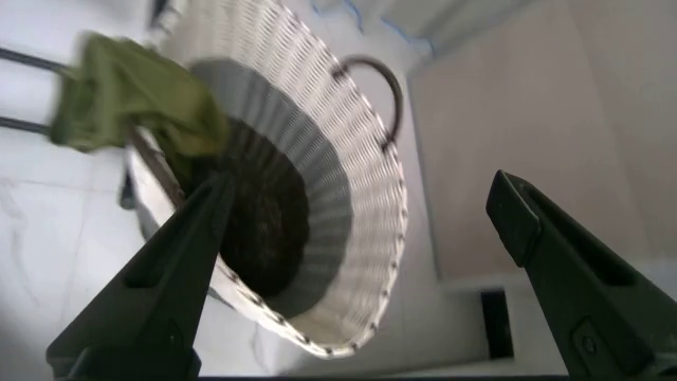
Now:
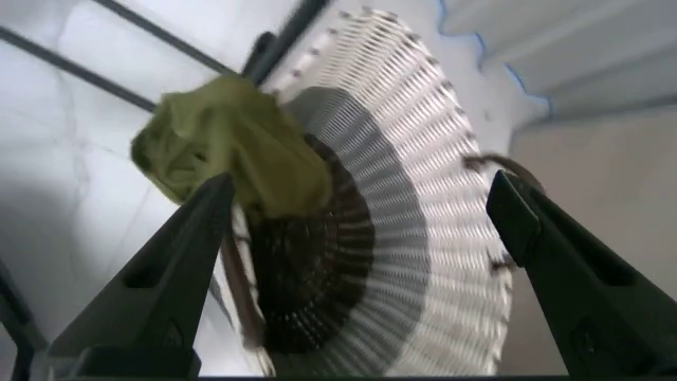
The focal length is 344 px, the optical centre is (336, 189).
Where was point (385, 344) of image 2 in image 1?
[333, 257]
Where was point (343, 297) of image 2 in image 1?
[295, 245]
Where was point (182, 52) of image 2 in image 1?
hidden
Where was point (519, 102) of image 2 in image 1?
[406, 50]
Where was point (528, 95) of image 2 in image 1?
[410, 43]
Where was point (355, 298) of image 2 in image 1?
[304, 240]
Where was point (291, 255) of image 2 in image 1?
[240, 229]
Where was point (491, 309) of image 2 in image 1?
[391, 183]
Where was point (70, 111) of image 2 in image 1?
out of view
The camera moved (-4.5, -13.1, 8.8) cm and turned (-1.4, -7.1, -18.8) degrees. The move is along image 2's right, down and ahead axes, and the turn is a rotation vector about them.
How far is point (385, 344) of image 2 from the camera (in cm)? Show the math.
Same point in image 1: (333, 257)
Lens distortion: small
With the camera's turn undone = (333, 257) rotated by (1.4, 7.1, 18.8) degrees = (355, 251)
Shift in y = 251 - 344 = -93 px
Pixels from centre = 251 - 189 = 62 px
Depth = (focal length × move down - pixels from centre × move ahead) / shift = (344 × (-13.1) - 62 × 8.8) / (-93) = (-4506.4 - 545.6) / (-93) = -5052 / (-93) = 54.3 cm
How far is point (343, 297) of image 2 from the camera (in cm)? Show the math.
Same point in image 1: (295, 245)
Lens distortion: small
With the camera's turn undone = (295, 245) rotated by (1.4, 7.1, 18.8) degrees = (323, 227)
Shift in y = 227 - 297 = -70 px
Pixels from centre = 227 - 189 = 38 px
Depth = (focal length × move down - pixels from centre × move ahead) / shift = (344 × (-13.1) - 38 × 8.8) / (-70) = (-4506.4 - 334.4) / (-70) = -4840.8 / (-70) = 69.2 cm
